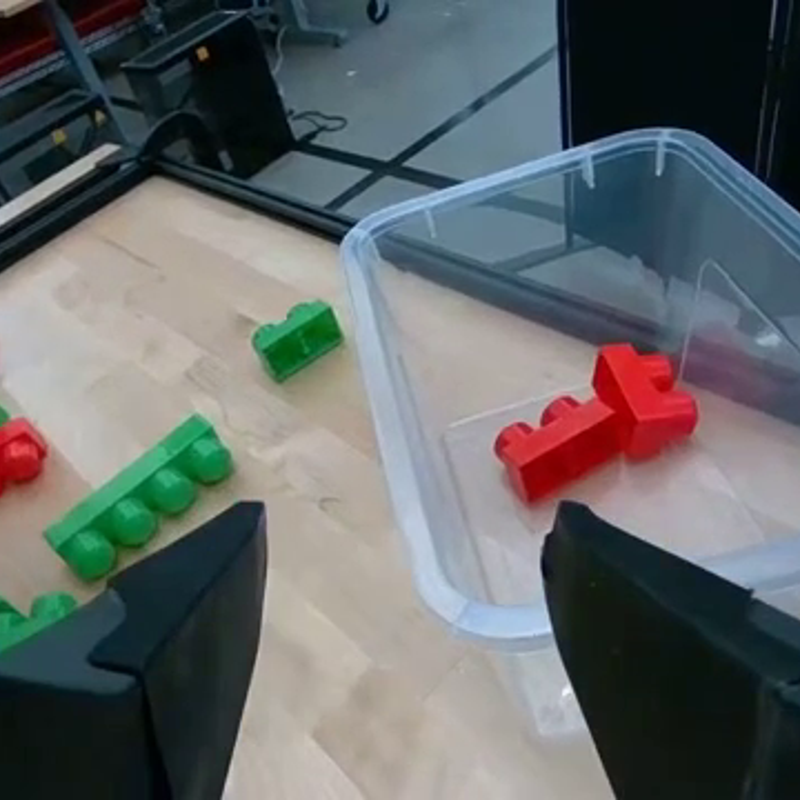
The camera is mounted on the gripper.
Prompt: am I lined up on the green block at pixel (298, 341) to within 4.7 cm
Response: no

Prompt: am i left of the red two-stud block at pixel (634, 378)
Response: yes

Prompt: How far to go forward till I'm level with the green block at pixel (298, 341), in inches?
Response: 16.7 in

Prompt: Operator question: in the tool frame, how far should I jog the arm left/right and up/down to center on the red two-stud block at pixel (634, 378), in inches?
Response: right 6.0 in and down 2.8 in

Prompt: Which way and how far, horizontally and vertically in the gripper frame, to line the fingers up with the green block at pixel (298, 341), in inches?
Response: left 1.7 in and down 3.5 in

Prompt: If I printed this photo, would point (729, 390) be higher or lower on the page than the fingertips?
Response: higher

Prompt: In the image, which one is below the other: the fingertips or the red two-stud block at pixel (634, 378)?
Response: the fingertips

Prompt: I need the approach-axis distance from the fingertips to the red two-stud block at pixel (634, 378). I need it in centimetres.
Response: 28.3 cm

